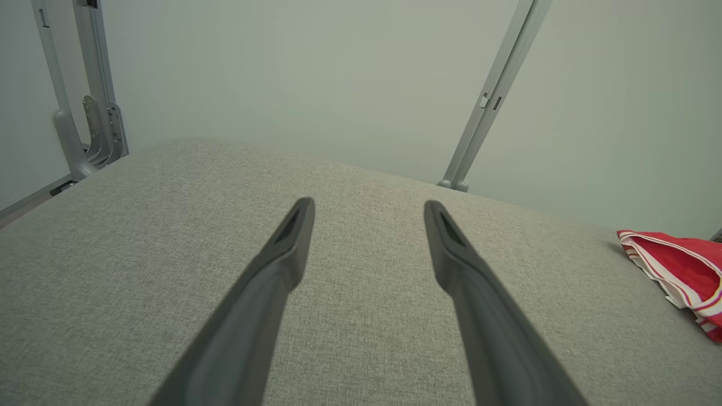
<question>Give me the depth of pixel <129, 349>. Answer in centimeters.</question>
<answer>16.1</answer>
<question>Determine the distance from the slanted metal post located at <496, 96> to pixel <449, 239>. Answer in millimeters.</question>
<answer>701</answer>
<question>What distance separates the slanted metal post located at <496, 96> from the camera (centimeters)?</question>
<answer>66.8</answer>
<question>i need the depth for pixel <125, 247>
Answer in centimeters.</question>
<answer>21.6</answer>
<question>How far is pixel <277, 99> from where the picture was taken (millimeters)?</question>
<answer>617</answer>
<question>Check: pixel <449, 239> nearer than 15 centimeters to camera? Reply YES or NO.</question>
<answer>YES</answer>
